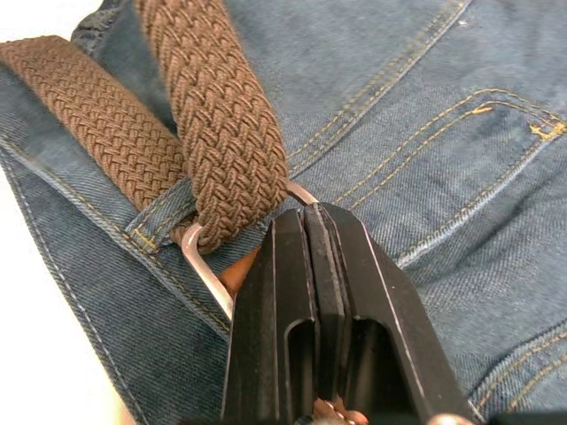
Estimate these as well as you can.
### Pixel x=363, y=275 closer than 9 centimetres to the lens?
Yes.

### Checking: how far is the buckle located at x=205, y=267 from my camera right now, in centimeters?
9.1 centimetres.

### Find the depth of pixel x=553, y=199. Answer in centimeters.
11.8 centimetres.

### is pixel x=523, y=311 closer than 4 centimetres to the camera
No.

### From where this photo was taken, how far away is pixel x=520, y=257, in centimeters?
10.6 centimetres.

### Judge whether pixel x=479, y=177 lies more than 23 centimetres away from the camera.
No.

